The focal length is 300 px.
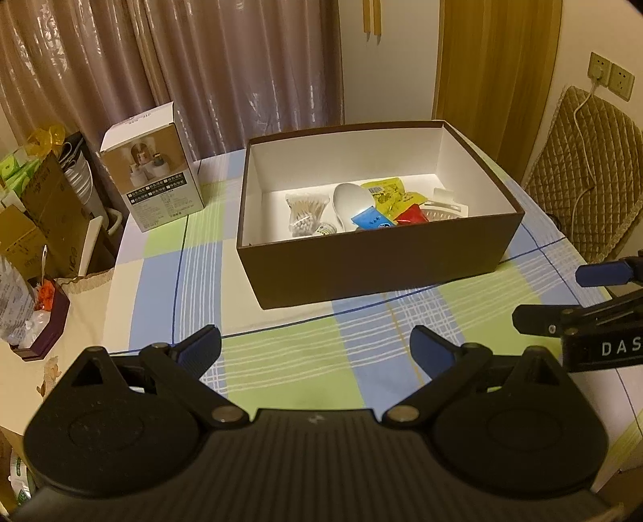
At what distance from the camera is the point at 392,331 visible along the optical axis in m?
0.351

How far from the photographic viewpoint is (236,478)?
40 millimetres

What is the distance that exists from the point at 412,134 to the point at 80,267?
1.210 metres

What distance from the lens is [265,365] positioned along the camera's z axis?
0.334m

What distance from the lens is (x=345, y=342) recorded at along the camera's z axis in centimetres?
34.8

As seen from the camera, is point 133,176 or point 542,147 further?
point 542,147

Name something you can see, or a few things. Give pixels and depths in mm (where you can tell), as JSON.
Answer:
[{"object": "white spoon", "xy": [351, 200], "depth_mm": 467}, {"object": "quilted chair", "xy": [582, 180]}, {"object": "yellow packet", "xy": [387, 193], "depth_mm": 490}, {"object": "red packet", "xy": [412, 213], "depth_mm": 430}, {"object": "brown box", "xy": [373, 265], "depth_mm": 340}, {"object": "white product carton", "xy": [154, 167], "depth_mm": 425}]

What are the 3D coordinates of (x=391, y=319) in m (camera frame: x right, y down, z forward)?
(0.096, 0.082, 0.362)

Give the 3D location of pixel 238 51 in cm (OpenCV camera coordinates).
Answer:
(-36.6, -96.8, 115.5)

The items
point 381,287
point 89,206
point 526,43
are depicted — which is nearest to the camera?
point 381,287

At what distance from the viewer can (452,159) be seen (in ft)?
1.513

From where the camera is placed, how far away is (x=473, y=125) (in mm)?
745

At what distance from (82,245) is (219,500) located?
1359mm

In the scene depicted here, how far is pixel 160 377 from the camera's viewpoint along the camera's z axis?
71 millimetres

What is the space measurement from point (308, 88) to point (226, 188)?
1084 millimetres

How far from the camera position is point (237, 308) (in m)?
0.389

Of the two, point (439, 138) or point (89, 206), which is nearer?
point (439, 138)

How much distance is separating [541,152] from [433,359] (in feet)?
3.460
